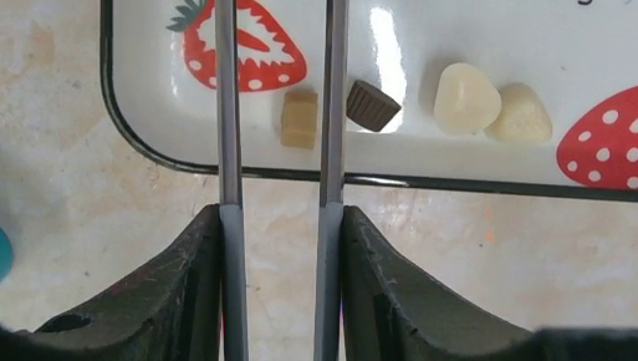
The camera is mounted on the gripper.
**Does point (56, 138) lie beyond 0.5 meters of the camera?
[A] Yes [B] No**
[B] No

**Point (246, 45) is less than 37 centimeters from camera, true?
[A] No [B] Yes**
[B] Yes

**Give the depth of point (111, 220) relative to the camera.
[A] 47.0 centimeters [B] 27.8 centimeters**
[B] 27.8 centimeters

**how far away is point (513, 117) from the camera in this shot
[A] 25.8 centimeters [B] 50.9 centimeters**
[A] 25.8 centimeters

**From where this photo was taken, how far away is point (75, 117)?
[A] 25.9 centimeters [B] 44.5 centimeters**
[A] 25.9 centimeters

